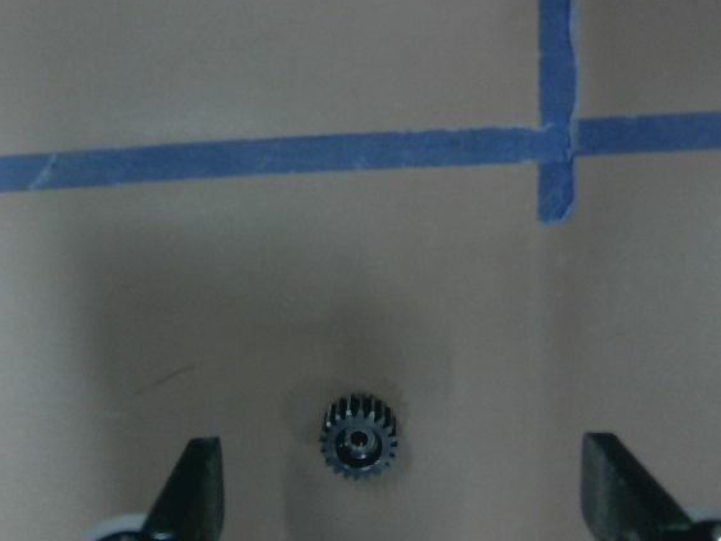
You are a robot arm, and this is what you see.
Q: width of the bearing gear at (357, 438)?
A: Looks like 0.020 m.
